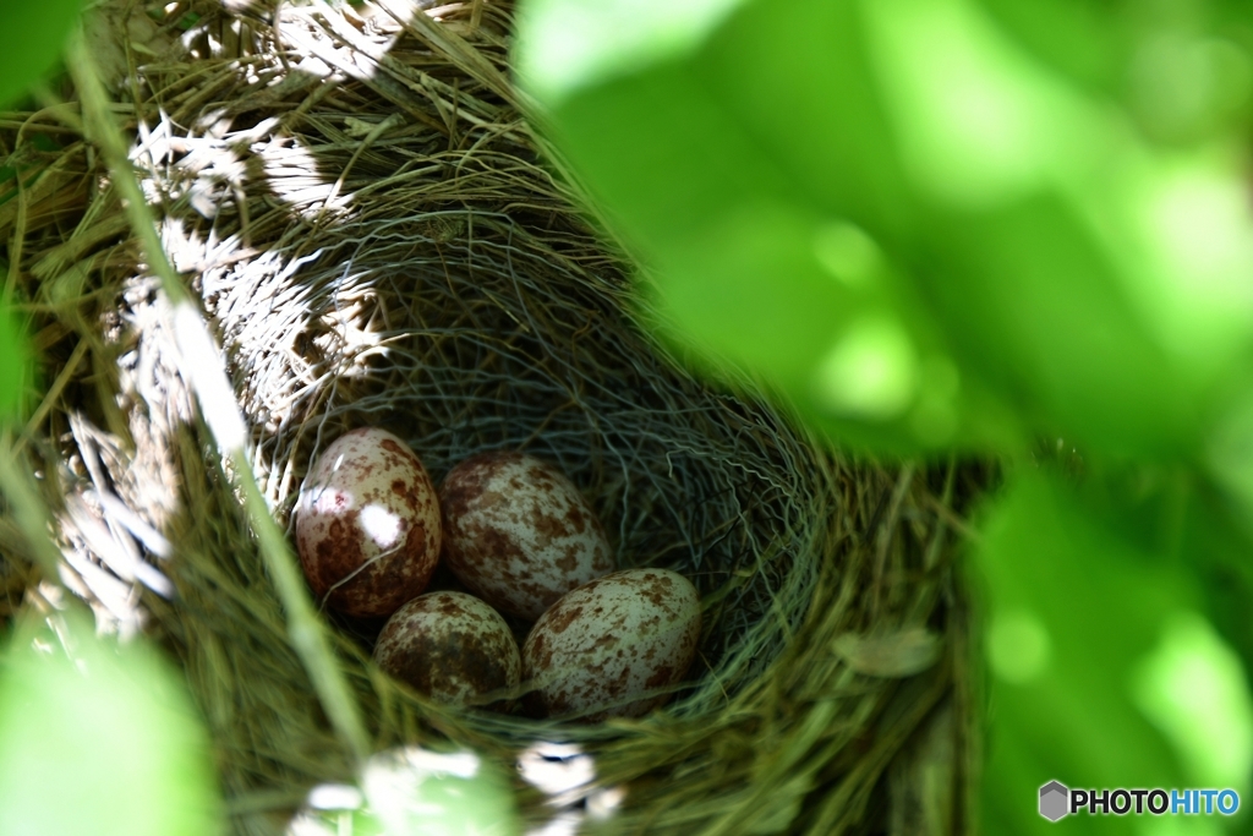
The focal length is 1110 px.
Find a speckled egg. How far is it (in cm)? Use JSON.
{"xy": [368, 523], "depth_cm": 11.8}
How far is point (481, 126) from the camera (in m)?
0.11
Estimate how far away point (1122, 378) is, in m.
0.04
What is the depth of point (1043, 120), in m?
0.04
